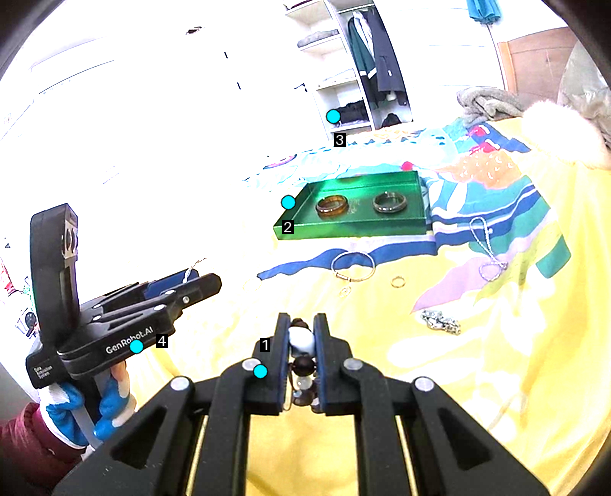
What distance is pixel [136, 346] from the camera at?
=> 0.103 m.
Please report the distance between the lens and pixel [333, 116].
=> 1.708 m.
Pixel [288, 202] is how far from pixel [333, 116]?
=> 1.509 m.
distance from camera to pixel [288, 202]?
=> 0.649 m.
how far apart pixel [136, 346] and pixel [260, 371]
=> 0.088 m.
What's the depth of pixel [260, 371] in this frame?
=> 0.071 m.
